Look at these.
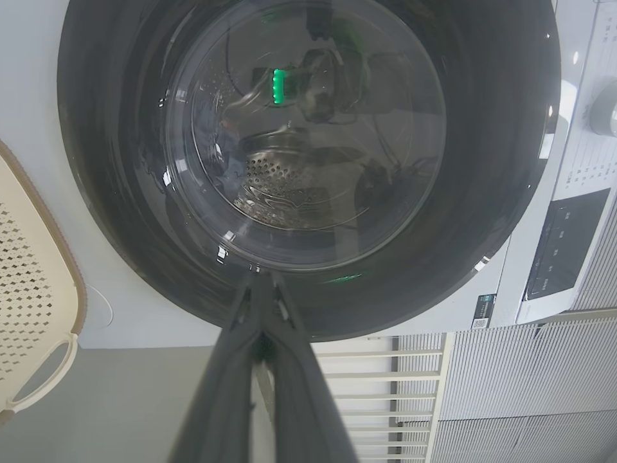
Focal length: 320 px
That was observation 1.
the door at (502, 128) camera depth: 0.292 metres
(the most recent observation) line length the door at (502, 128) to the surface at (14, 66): 0.481 metres
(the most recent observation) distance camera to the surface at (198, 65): 0.299 metres
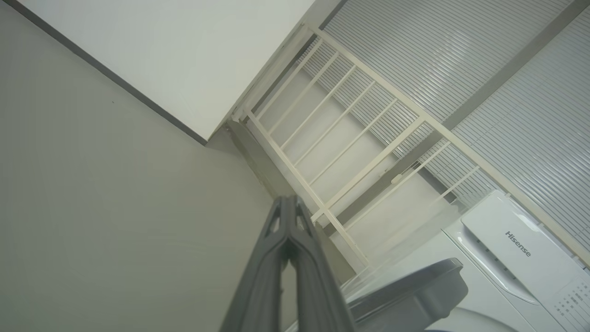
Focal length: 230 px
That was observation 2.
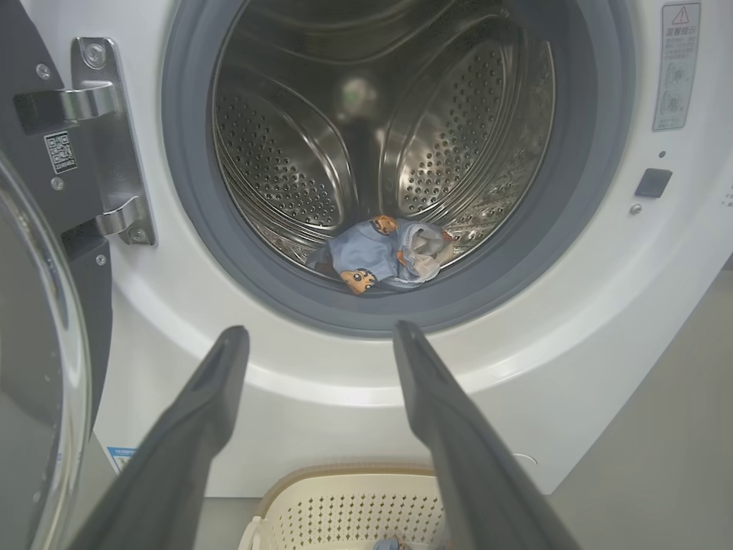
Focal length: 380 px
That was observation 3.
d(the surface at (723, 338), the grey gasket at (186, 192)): 1.166 metres
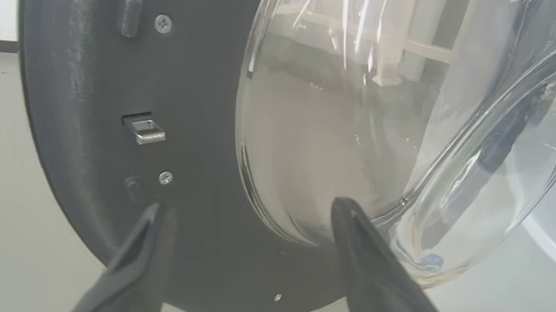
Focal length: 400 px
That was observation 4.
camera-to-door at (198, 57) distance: 0.155 metres
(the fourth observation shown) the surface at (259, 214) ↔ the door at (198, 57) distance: 0.092 metres
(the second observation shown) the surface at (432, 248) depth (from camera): 0.446 metres
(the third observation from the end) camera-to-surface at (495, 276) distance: 0.398 metres
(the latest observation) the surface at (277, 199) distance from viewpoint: 0.209 metres
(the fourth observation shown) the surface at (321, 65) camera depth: 0.170 metres
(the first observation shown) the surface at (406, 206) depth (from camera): 0.354 metres
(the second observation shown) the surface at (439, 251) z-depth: 0.440 metres
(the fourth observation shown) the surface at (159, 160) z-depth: 0.166 metres
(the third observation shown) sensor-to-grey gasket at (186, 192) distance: 0.253 metres
